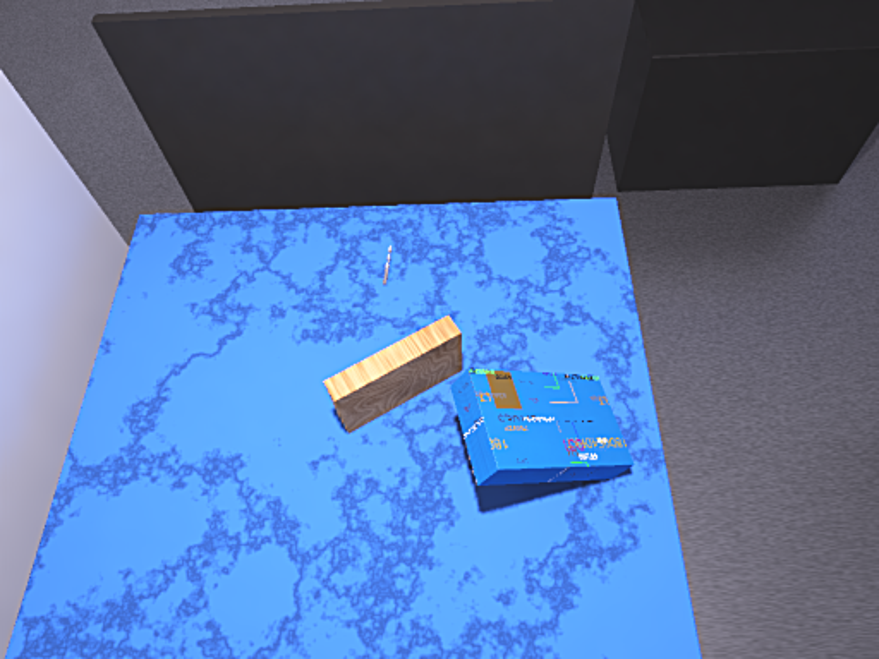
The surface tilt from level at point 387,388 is 90°.
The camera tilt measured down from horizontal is 59°.
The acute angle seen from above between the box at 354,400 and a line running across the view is 31°.
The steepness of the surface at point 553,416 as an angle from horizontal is 31°.
